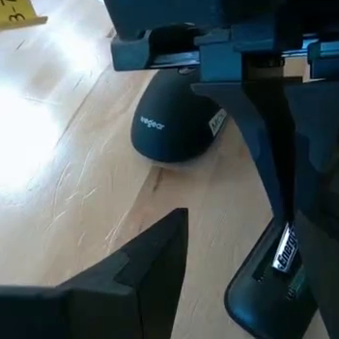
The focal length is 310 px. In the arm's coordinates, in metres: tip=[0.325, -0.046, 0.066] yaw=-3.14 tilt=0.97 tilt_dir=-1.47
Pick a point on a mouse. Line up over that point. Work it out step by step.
Mouse: pixel (175, 127)
Where the gripper would land: (251, 274)
Gap right in the picture ≈ -0.043 m
Gap up in the picture ≈ 0.092 m
Picture right, in the arm's axes = (cos(yaw), sin(yaw)) = (cos(-3.14), sin(-3.14)) = (-1.000, -0.002)
Picture up, in the arm's axes = (-sin(yaw), cos(yaw)) = (0.002, -1.000)
Move = gap right × picture right + gap up × picture up = -0.043 × (-1.000, -0.002) + 0.092 × (0.002, -1.000) = (0.043, -0.092) m
Target = tip + move = (0.325, -0.046) + (0.043, -0.092) = (0.368, -0.138) m
Distance to move = √(0.043² + (-0.092)²) = 0.102 m
Lined up before moving (within 0.02 m)? 0.102 ≥ 0.02, so no
